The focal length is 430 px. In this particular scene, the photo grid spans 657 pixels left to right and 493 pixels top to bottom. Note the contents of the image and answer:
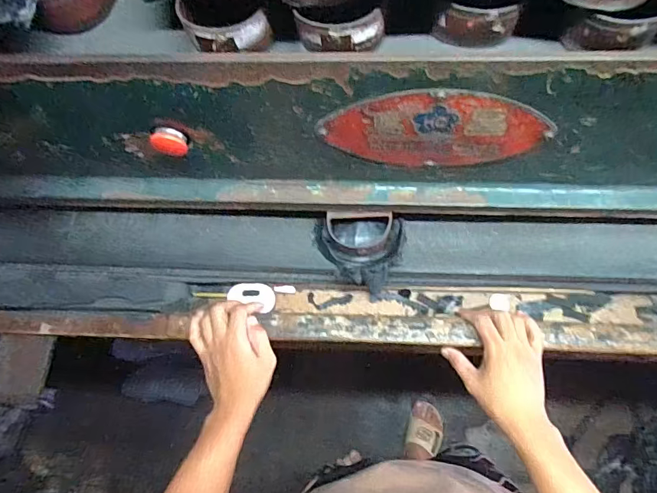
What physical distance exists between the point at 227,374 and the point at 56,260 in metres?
0.309

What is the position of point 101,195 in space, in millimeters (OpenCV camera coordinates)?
(-299, -68, 595)

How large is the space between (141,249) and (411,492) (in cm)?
46.4

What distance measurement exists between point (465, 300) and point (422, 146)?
0.246 meters

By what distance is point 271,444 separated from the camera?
1434mm

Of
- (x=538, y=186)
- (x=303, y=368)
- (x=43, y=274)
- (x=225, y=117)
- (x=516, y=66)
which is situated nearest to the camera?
(x=516, y=66)

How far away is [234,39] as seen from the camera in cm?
37.2

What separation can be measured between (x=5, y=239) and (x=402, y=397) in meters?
1.203

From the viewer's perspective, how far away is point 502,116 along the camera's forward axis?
0.403m

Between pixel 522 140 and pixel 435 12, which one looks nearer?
pixel 435 12

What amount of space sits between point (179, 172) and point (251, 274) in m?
0.169

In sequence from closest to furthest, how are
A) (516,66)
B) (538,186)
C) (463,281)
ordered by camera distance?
(516,66)
(538,186)
(463,281)

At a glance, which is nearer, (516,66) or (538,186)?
(516,66)

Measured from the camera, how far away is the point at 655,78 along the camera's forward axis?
0.340 metres

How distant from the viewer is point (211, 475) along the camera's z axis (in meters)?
0.482

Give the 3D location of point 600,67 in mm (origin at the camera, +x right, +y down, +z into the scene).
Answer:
(224, -148, 336)

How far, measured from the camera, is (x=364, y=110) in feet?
1.359

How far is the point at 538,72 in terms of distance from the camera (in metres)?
0.346

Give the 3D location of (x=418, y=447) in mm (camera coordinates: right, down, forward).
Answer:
(274, 604, 1308)

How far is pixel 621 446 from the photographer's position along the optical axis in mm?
1269

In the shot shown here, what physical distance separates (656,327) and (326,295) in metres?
0.435

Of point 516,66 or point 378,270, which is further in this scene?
point 378,270

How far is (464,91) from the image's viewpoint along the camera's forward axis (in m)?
0.376
